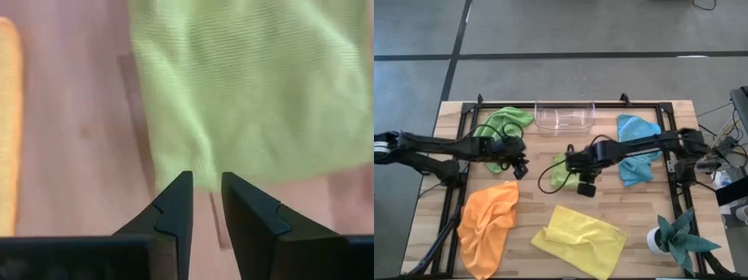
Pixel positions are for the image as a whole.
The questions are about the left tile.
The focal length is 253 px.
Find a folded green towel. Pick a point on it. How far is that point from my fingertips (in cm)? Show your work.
Where the fingertips would meet: pixel (213, 183), depth ~ 10.9 cm
Folded green towel: pixel (253, 85), depth ~ 16.1 cm
Ahead = object depth - fingertip depth = 16.1 - 10.9 = 5.2 cm
Right of the fingertips ~ 3.0 cm
Down from the fingertips ~ -5.3 cm
Distance = sqrt(ahead**2 + right**2 + down**2) = sqrt(5.2**2 + 3.0**2 + (-5.3)**2) = 8.0 cm
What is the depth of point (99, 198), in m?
0.184
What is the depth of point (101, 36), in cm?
16.8
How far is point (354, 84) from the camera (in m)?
0.156
